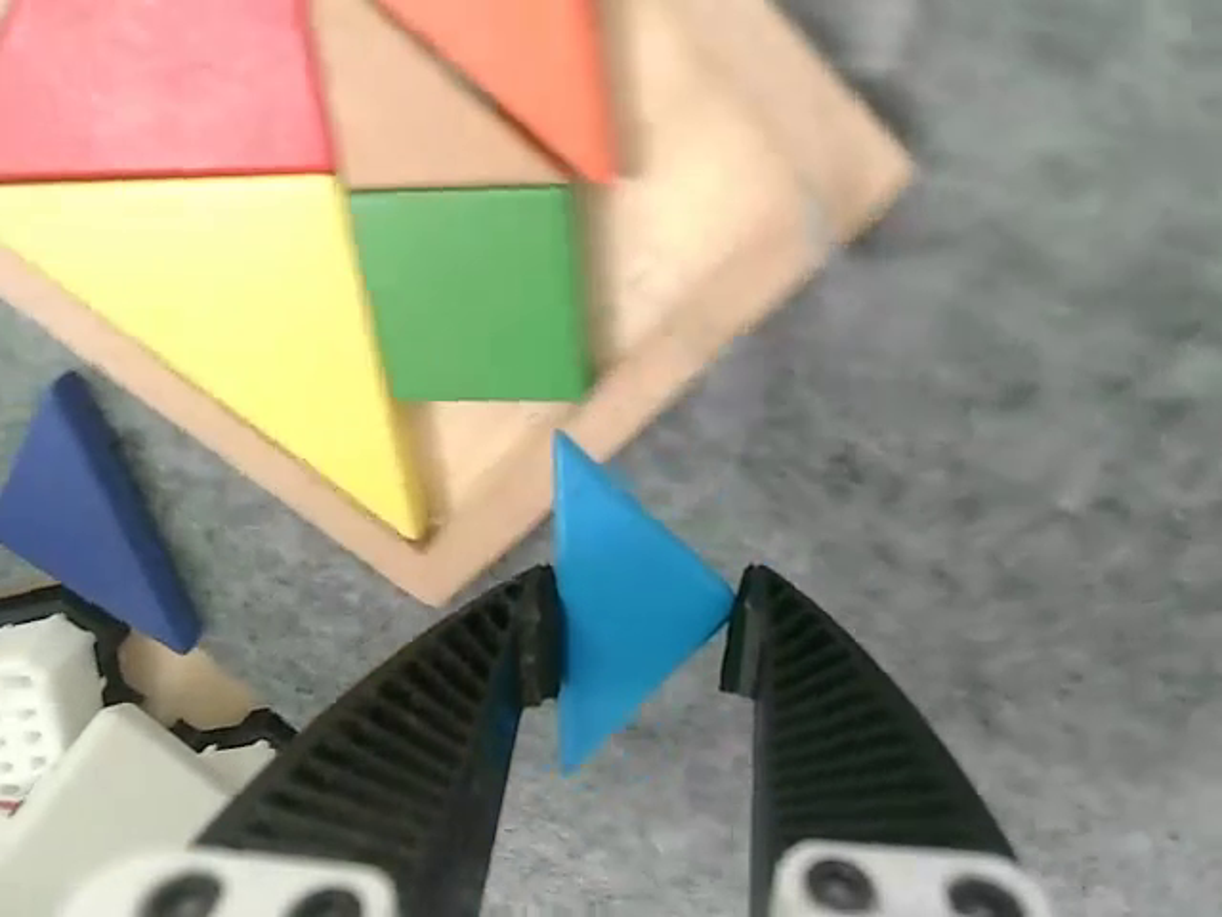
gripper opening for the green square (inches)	1.4
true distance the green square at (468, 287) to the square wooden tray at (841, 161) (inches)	2.4
